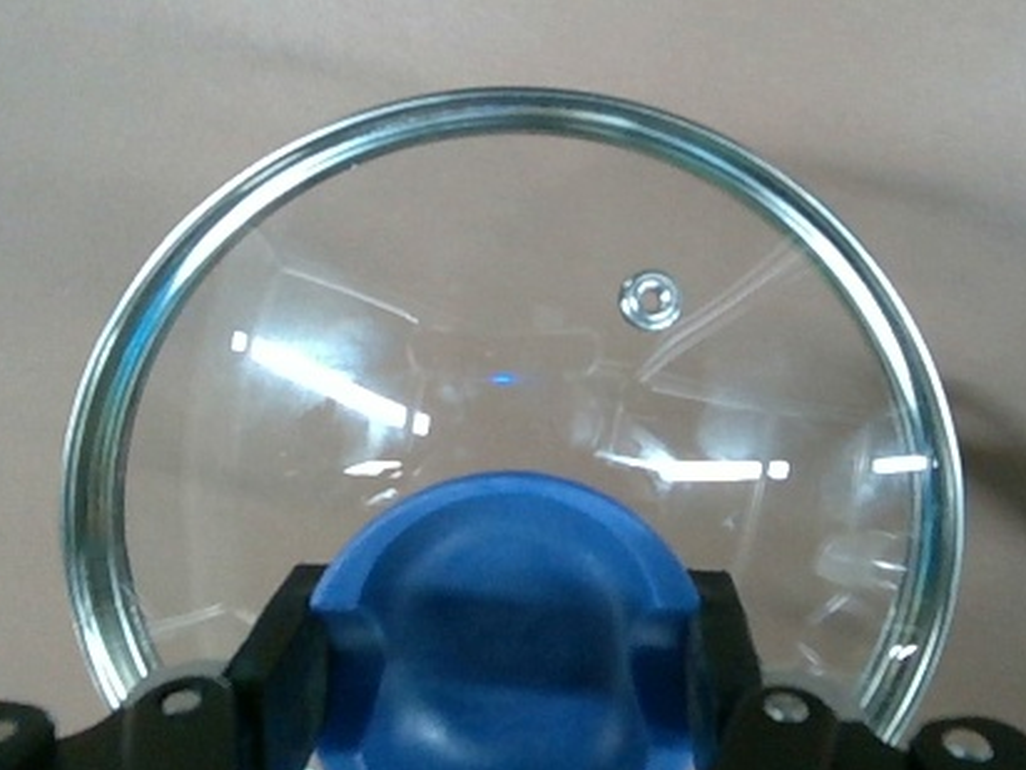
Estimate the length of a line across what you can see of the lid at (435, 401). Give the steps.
Real span ≈ 17.0 cm
Endpoints: (81, 386), (949, 423)
Span in pixels = √((949 − 81)² + (423 − 386)²) = 869 px
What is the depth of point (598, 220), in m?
0.336
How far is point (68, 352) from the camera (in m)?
0.388
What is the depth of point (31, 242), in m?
0.380
